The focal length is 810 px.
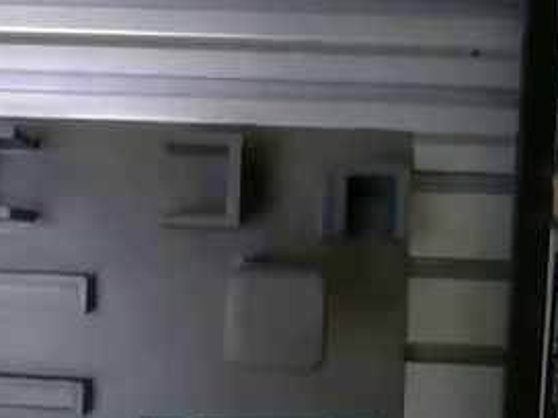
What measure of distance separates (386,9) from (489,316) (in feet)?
0.486

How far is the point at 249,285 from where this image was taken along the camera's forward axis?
22.9cm

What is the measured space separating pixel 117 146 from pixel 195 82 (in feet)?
0.152

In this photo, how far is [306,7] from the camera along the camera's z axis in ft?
1.249

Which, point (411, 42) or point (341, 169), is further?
point (411, 42)

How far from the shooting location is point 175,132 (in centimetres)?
36.8

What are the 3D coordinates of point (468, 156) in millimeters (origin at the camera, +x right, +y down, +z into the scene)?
(85, -23, 383)

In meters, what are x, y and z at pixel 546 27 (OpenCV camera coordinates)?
(0.114, -0.077, 0.368)

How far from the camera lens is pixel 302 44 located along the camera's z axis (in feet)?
1.247

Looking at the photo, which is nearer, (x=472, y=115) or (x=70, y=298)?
(x=70, y=298)

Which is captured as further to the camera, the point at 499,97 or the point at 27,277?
the point at 499,97

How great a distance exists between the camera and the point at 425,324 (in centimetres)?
37.9

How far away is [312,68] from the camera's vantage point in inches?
14.95

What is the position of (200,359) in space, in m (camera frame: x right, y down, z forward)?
(-0.036, 0.069, 0.364)

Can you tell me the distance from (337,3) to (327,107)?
4.8 cm

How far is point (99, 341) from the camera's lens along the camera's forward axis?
0.360 meters

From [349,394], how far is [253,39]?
0.168 metres

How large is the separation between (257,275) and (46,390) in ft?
0.544

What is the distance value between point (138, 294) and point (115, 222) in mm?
34

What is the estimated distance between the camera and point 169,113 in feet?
1.226

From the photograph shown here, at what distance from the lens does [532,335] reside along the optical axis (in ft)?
1.195
